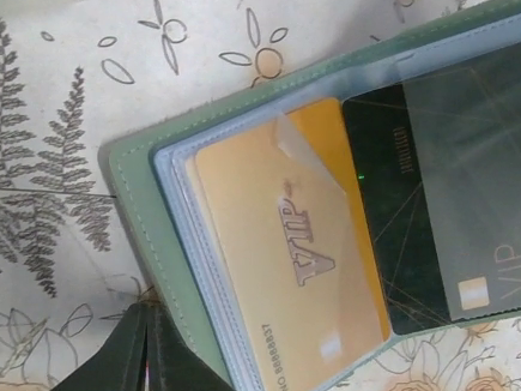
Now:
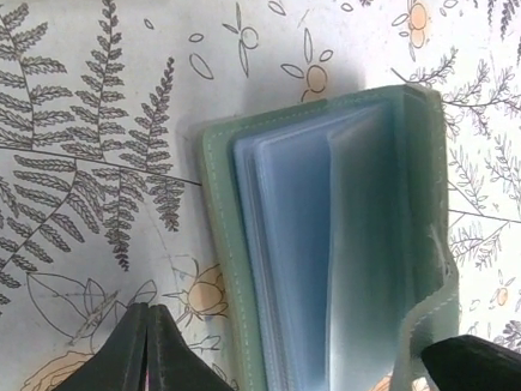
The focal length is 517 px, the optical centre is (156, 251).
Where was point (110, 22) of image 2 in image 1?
[2, 42]
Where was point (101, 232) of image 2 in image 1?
[19, 260]
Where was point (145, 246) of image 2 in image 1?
[73, 270]
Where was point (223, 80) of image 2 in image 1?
[146, 83]
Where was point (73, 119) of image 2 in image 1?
out of view
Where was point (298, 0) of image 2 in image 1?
out of view
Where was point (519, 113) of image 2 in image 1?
out of view
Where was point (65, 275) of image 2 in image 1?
out of view
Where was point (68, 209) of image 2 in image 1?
out of view
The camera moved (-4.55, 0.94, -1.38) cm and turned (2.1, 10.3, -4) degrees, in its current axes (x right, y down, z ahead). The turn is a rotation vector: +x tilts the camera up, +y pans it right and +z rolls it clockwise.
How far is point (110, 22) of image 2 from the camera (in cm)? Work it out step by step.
Match in image 1: (2, 42)
Lens distortion: small
With the camera's turn undone = (2, 42) rotated by (-2.1, -10.3, 4) degrees = (-87, 36)
Shift in x = -87 − 110 = -197 px
Pixels from centre = -87 − 156 = -243 px
Depth = (focal length × move right − pixels from centre × move ahead) / shift = (517 × (-4.55) − (-243) × (-1.38)) / (-197) = (-2352.35 − 335.34) / (-197) = -2687.69 / (-197) = 13.6 cm
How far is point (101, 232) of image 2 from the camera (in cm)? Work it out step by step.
Match in image 1: (19, 260)
Lens distortion: small
With the camera's turn undone = (19, 260) rotated by (-2.1, -10.3, 4) degrees = (-88, 267)
Shift in x = -88 − 101 = -189 px
Pixels from centre = -88 − 156 = -244 px
Depth = (focal length × move right − pixels from centre × move ahead) / shift = (517 × (-4.55) − (-244) × (-1.38)) / (-189) = (-2352.35 − 336.72) / (-189) = -2689.07 / (-189) = 14.2 cm
